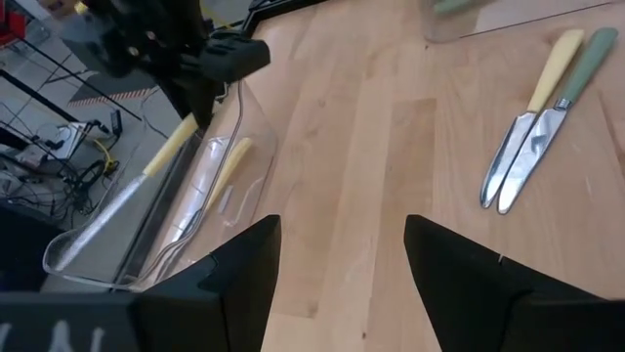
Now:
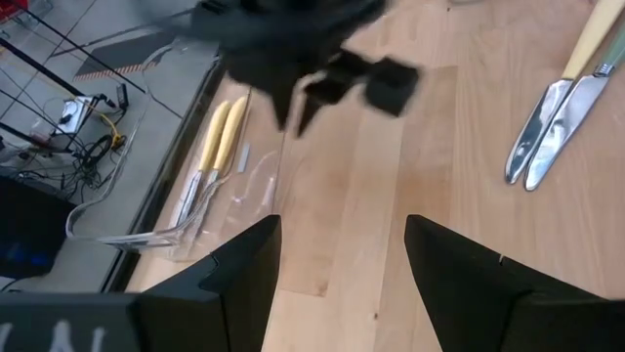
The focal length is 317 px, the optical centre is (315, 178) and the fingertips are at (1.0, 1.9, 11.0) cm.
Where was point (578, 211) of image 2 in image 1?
[545, 233]
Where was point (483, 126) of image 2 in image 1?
[459, 155]
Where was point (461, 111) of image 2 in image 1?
[439, 141]
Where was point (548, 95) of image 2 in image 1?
[515, 126]
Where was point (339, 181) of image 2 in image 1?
[328, 205]
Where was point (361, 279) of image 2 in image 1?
[350, 301]
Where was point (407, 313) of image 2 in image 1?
[393, 332]
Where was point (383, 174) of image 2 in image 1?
[368, 199]
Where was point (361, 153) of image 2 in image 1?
[349, 178]
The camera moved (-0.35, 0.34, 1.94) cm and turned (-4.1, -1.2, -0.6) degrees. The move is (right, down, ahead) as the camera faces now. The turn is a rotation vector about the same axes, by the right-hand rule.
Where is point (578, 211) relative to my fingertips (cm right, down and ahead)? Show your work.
Match in image 1: (545, 233)
Lens distortion: small
Without the rotation = (545, 233) rotated by (4.1, 1.2, 0.6) degrees = (552, 213)
Parallax in x = 552 − 578 = -26 px
Pixels from centre = 552 − 315 = 237 px
Depth = (focal length × move right − pixels from centre × move ahead) ÷ parallax = (317 × (-0.35) − 237 × 1.94) ÷ (-26) = (-110.95 − 459.78) ÷ (-26) = -570.73 ÷ (-26) = 22.0 cm
Right of the camera ≈ 18.5 cm
Down from the camera ≈ 2.3 cm
Offset = (right, down, depth) − fingertips = (18.5, 2.3, 22.0) − (1.0, 1.9, 11.0) = (17.5, 0.4, 11.0) cm
Between the fingers? no
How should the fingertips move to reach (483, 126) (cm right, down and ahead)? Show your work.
Match in image 1: (459, 155)
Lens distortion: small, but the point shifts too little to triangulate reliably
Estimated depth ≈ 28.6 cm
Right of the camera ≈ 15.4 cm
Down from the camera ≈ -4.7 cm
Offset = (right, down, depth) − fingertips = (15.4, -4.7, 28.6) − (1.0, 1.9, 11.0) = (14.4, -6.6, 17.6) cm
Between the fingers? no
